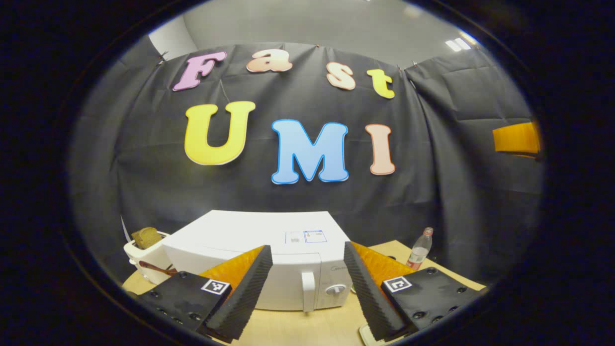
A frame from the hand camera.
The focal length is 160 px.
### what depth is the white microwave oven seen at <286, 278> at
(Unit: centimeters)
22.8 cm

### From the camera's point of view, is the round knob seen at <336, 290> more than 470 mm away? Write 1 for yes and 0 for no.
0

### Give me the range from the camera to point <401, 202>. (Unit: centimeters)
74.6 cm

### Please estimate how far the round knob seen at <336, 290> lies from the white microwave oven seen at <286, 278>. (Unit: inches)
4.3 in

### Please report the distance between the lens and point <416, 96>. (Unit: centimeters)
84.2 cm

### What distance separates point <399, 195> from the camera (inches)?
29.4 in

